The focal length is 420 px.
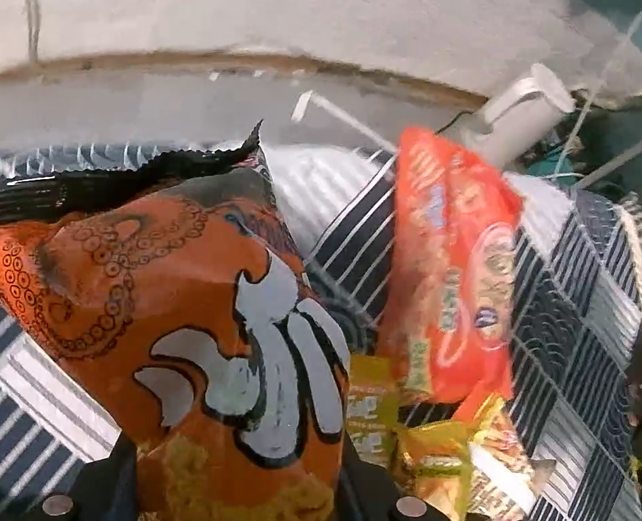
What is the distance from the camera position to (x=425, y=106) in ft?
2.86

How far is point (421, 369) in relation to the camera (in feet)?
0.70

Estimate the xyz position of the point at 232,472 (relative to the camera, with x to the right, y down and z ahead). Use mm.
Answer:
(-15, 38, 67)

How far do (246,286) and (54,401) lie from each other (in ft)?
0.42

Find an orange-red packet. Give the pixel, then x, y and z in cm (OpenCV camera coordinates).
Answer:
[458, 269], at (7.7, 0.3, 22.3)

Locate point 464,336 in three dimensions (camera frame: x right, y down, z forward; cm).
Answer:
(8.2, 4.0, 22.3)

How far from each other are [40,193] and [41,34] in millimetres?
678

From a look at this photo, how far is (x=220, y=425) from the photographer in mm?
68

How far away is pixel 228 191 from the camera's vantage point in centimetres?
9.3

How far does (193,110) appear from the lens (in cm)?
66.3

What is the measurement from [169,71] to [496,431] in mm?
739

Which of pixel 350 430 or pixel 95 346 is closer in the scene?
pixel 95 346

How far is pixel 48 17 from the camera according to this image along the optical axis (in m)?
0.48

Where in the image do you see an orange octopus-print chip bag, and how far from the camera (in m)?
(194,337), 0.071 m

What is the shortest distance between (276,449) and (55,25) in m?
0.74

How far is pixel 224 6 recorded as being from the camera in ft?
1.92

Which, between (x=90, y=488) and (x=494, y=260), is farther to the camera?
(x=494, y=260)

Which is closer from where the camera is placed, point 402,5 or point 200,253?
point 200,253

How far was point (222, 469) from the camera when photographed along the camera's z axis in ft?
0.22
